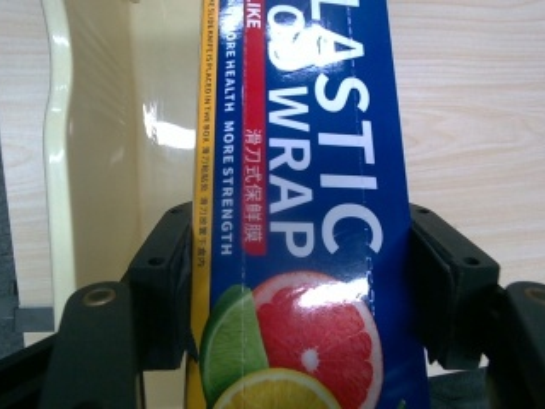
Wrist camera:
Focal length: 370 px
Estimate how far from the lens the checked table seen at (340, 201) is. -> Not visible
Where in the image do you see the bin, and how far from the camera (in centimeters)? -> (60, 171), 15.9 cm
